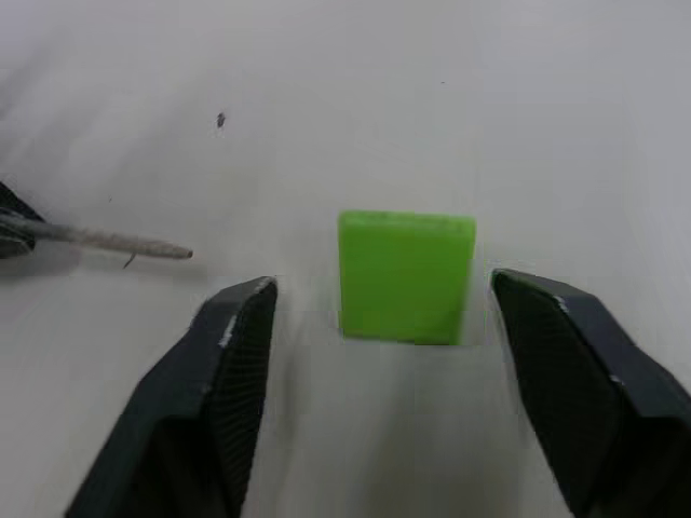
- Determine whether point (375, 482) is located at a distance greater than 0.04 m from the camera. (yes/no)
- Yes
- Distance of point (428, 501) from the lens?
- Around 8.4 cm
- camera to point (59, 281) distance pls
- Around 12.2 cm
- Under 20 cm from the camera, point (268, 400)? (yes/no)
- Yes
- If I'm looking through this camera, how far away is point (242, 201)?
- Around 13.2 cm
